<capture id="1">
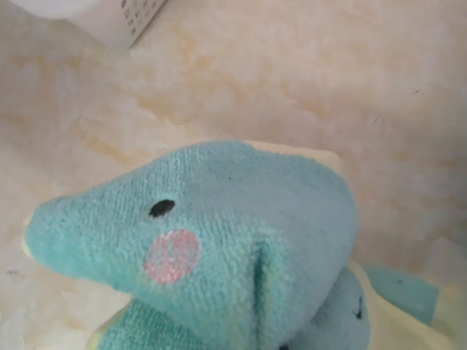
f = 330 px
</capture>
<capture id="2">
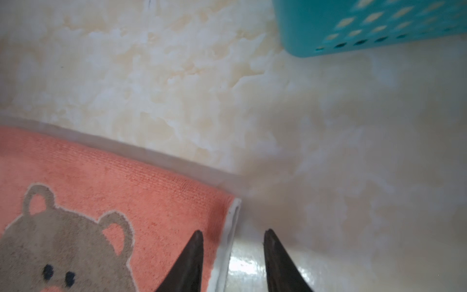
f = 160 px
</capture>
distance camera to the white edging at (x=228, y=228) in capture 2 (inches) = 4.2
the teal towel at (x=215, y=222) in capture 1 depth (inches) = 4.0
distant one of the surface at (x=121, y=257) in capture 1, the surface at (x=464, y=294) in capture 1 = surface at (x=464, y=294) in capture 1
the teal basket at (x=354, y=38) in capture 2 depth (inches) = 3.5
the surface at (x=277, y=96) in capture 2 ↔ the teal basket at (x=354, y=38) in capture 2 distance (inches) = 2.0
